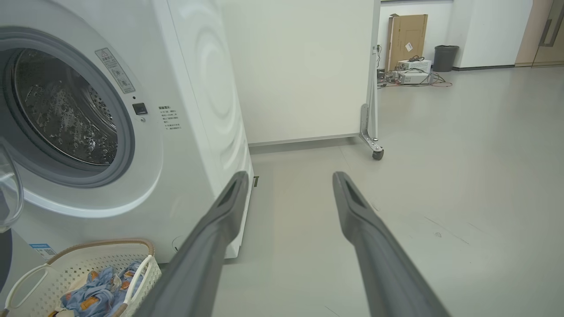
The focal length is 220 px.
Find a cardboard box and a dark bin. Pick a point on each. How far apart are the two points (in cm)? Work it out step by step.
Cardboard box: pixel (408, 25), depth ≈ 257.2 cm
Dark bin: pixel (445, 51), depth ≈ 248.7 cm
Offset across the image ≈ 52.3 cm
Depth offset = 257.2 - 248.7 = 8.5 cm
Straight-line distance = sqrt(offset across the image^2 + depth offset^2) = sqrt(52.3^2 + 8.5^2) = 53.0 cm
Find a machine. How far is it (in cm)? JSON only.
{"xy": [124, 139], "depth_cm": 42.4}
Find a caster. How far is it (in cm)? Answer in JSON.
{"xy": [376, 154], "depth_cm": 99.9}
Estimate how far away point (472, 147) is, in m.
1.018
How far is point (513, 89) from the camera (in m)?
1.710
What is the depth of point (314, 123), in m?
1.085
